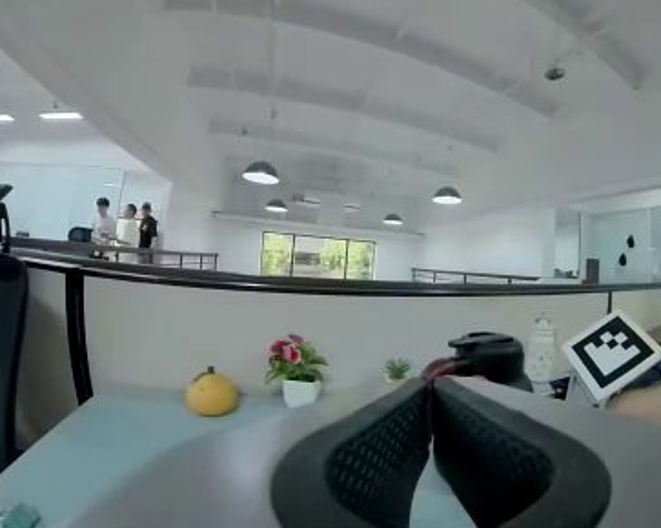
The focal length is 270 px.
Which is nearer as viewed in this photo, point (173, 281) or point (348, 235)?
point (173, 281)

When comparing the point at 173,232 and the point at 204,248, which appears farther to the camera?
the point at 204,248

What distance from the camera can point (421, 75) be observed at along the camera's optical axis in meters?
3.056

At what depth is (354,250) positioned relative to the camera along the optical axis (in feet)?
19.745

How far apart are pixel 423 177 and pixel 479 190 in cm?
132.7

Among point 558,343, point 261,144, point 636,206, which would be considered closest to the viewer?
point 558,343

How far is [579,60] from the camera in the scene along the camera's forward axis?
1784mm

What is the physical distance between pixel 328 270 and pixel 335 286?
208.41 inches

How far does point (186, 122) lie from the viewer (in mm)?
4153

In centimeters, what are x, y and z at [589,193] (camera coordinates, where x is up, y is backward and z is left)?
(93.0, -249.6, -335.5)

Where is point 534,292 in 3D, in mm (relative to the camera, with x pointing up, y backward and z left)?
(-108, -745, -667)

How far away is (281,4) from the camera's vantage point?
2365 millimetres

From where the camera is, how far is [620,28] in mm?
1108

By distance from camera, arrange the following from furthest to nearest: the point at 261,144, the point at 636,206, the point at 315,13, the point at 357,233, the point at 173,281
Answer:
1. the point at 357,233
2. the point at 261,144
3. the point at 636,206
4. the point at 315,13
5. the point at 173,281

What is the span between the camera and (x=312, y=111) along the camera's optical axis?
4.168m

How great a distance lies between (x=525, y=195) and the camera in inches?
143.52

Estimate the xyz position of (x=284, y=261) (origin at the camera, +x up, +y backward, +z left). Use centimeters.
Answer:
(5.4, -607.9, 96.9)

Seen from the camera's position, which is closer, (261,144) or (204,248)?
(261,144)

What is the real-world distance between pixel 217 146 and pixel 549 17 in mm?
5770

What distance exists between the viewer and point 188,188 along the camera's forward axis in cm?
504.7

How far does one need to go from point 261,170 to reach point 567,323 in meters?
3.707

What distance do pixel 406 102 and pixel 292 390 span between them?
4.394 metres

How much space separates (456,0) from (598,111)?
2553 mm
